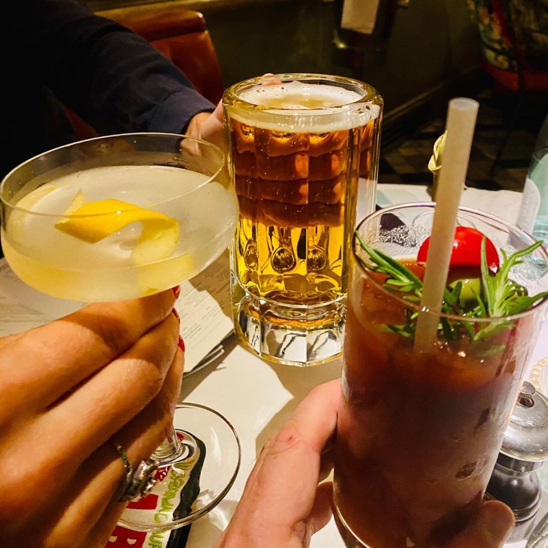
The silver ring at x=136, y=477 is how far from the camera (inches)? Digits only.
11.9

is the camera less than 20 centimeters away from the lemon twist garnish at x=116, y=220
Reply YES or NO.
NO.

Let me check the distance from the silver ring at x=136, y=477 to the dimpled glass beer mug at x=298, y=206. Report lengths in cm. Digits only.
15.4

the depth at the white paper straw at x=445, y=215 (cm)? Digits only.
24.1

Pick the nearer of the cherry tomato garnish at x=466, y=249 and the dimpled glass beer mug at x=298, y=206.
cherry tomato garnish

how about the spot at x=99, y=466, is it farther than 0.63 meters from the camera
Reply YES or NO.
NO.

